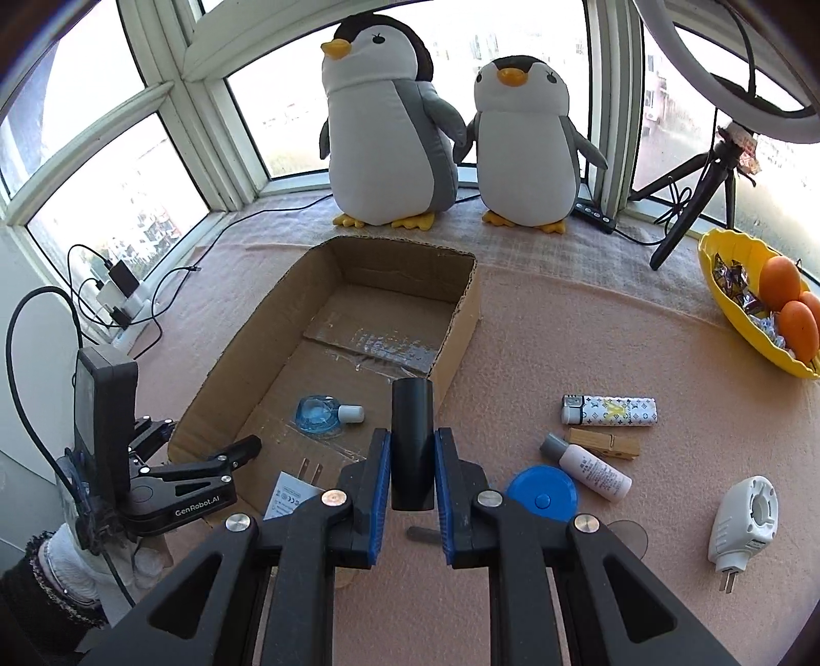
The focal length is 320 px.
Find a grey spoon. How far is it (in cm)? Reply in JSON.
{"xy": [628, 536], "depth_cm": 15.0}
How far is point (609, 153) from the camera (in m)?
0.268
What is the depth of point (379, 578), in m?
0.173
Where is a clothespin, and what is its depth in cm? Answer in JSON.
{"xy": [605, 443], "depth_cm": 18.2}
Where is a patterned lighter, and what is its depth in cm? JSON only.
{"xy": [610, 410], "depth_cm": 19.5}
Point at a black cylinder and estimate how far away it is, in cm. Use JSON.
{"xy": [411, 441], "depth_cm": 11.3}
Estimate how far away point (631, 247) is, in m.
0.299
